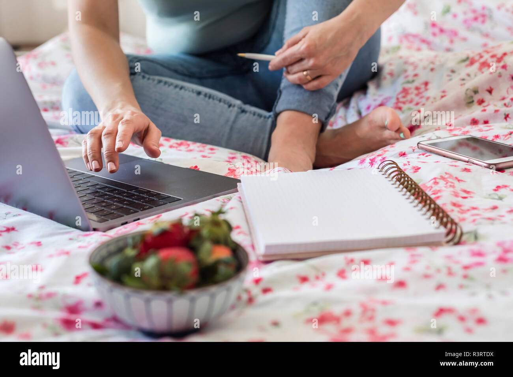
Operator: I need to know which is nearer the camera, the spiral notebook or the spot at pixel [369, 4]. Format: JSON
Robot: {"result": "spiral notebook"}
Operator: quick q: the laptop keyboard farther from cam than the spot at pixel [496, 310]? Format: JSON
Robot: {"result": true}
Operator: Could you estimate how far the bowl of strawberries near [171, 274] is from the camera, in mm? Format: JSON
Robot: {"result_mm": 485}
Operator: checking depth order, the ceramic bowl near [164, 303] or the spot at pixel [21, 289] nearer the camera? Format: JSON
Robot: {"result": "ceramic bowl near [164, 303]"}
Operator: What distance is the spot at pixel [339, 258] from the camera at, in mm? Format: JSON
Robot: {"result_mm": 603}
